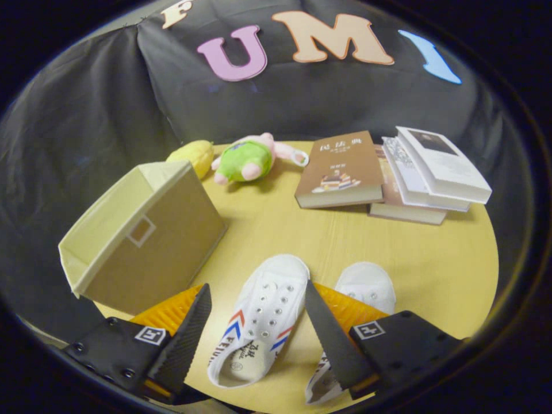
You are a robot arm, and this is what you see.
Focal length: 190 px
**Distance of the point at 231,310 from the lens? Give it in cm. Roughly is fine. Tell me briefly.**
The distance from the camera to the point at 231,310 is 24 cm.

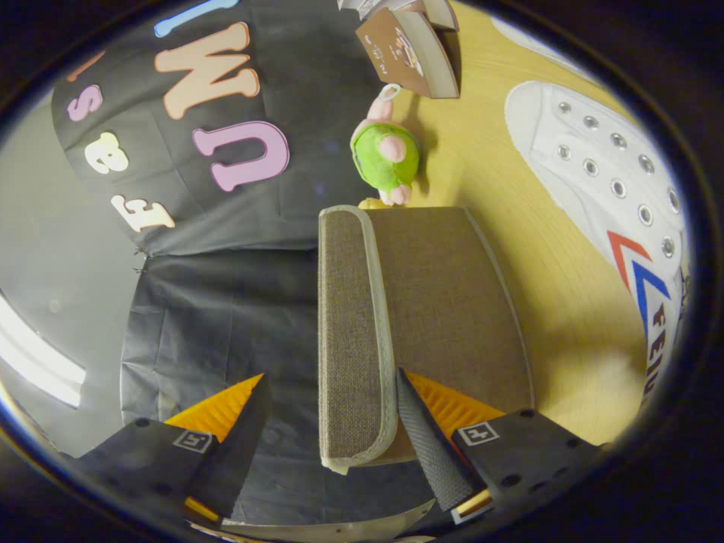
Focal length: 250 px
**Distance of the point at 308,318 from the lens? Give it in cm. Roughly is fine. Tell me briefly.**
The distance from the camera to the point at 308,318 is 88 cm.

